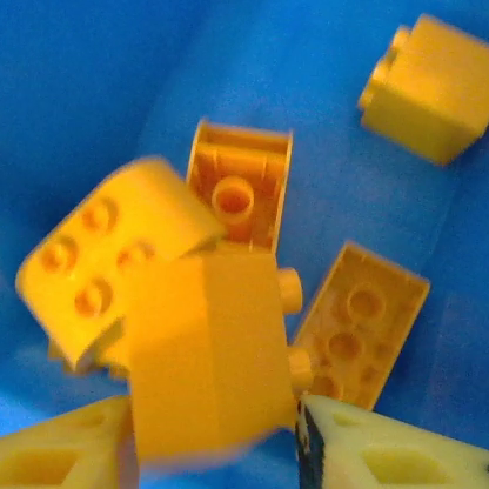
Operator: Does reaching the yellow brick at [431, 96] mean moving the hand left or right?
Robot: Right
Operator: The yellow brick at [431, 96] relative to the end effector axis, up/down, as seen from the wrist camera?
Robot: Up 4.9 cm
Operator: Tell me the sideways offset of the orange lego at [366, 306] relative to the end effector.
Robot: Right 5.2 cm
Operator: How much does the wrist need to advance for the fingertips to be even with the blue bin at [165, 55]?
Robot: About 12.6 cm
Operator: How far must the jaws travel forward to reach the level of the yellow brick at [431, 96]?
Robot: About 9.8 cm
